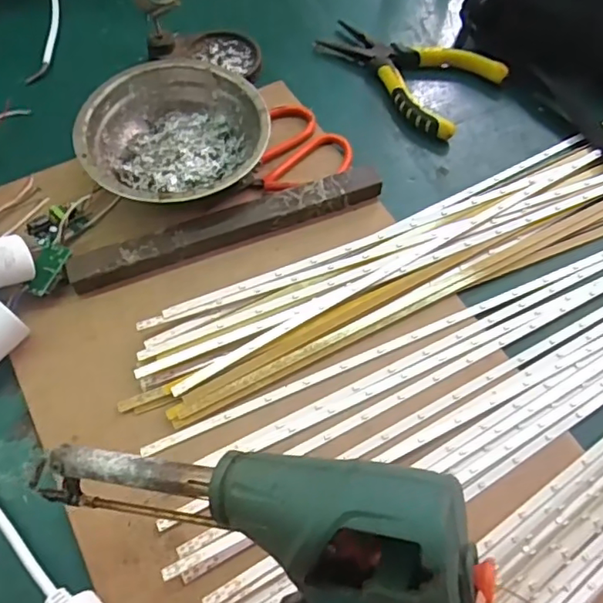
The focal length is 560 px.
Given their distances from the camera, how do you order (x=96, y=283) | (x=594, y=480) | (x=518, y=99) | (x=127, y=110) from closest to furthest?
(x=594, y=480)
(x=96, y=283)
(x=127, y=110)
(x=518, y=99)

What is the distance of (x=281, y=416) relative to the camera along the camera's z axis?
32.3cm

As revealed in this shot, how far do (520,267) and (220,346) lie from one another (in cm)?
20.6

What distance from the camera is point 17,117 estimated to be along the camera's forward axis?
42.9 cm

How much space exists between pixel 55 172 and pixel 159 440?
21.5 cm

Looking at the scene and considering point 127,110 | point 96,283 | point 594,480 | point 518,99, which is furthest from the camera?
point 518,99

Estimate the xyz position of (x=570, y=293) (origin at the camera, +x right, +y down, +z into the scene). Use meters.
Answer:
(0.177, -0.005, 0.367)

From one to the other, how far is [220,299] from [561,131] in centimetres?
29.8

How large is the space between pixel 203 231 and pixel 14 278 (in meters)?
0.117

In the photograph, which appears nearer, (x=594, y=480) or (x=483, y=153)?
(x=594, y=480)

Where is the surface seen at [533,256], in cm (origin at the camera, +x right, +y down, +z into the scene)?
(15.7, -3.1, 37.9)

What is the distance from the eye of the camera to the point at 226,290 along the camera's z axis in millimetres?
354

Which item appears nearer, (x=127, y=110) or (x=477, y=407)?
(x=477, y=407)

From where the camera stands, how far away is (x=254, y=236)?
0.377 m

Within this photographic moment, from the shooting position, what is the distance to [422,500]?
0.177 metres

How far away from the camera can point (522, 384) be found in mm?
334

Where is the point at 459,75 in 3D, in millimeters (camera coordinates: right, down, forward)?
(131, -187, 462)

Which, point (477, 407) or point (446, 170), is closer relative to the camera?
point (477, 407)

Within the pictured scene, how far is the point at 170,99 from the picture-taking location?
1.355 feet

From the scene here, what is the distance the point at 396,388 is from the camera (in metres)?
0.335

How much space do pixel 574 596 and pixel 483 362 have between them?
0.428ft

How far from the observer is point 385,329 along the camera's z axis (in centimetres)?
34.8

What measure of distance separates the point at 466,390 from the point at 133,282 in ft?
0.726
